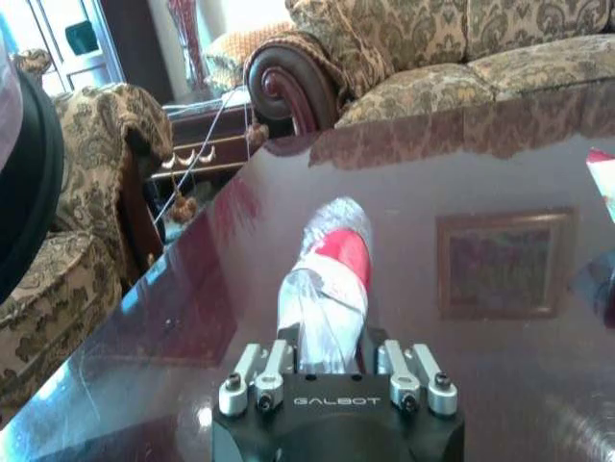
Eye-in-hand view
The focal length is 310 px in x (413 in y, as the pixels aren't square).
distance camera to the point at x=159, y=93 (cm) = 211.4
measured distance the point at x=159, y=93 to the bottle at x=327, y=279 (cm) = 229.6
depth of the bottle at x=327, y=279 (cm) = 20.9
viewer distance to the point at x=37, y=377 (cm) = 58.7
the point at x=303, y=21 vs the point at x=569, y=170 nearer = point at x=569, y=170
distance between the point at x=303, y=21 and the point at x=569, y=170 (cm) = 106.3
